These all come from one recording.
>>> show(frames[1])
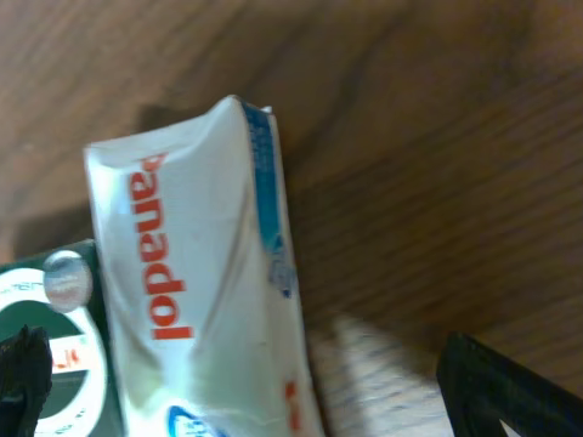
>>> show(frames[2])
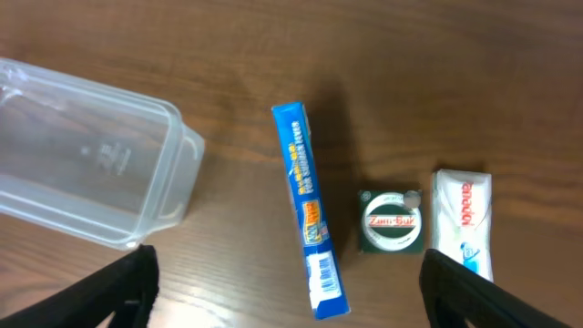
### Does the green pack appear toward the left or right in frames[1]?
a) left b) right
a

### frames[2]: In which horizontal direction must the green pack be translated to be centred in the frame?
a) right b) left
b

